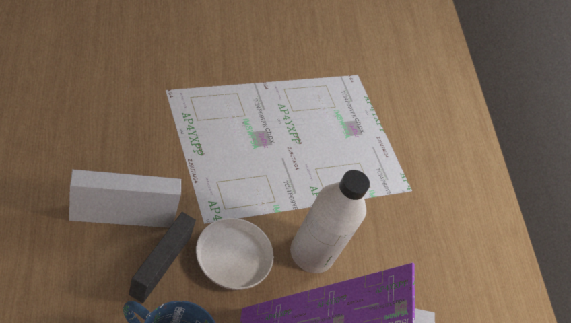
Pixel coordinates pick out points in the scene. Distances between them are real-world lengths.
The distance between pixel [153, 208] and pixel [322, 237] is 0.193 m.
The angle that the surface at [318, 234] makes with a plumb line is 0 deg.
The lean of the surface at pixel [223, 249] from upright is 90 deg.
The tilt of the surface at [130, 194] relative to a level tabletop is 90 deg.
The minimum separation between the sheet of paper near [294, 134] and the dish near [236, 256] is 0.009 m.
